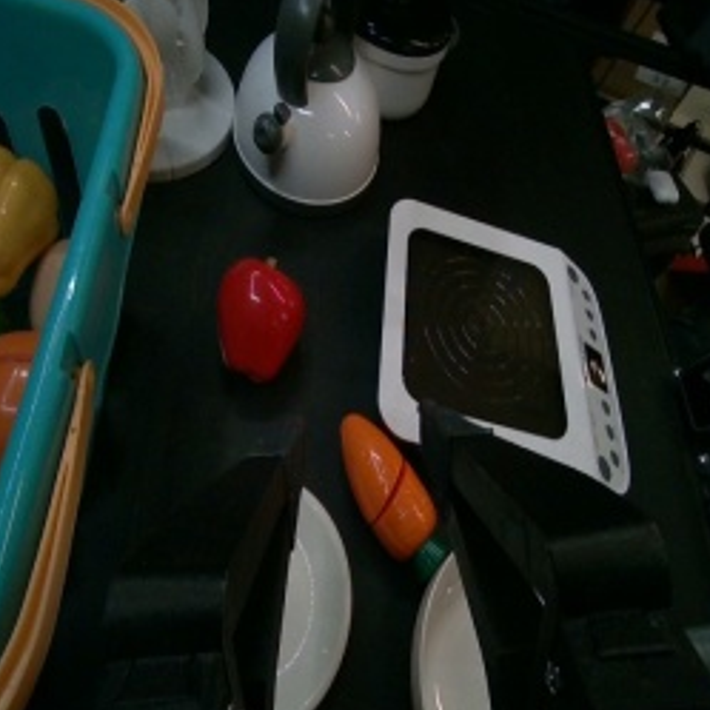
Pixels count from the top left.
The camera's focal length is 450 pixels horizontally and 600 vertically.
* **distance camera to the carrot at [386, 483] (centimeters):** 24.3
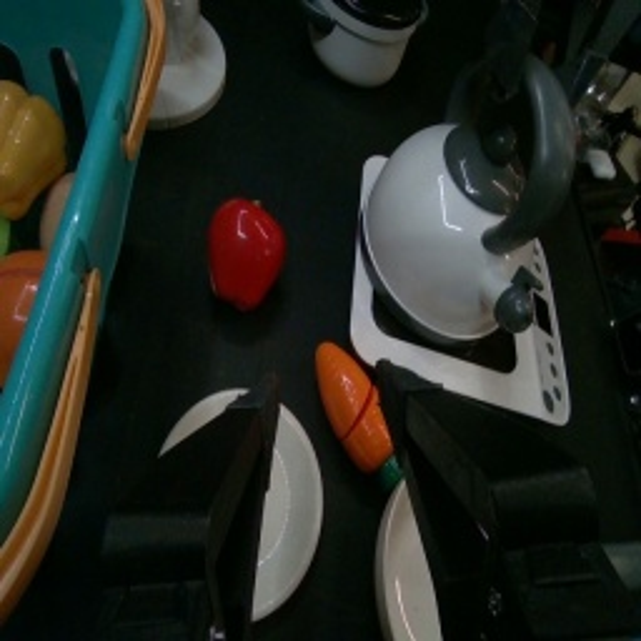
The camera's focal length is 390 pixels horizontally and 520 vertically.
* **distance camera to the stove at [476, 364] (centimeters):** 27.8
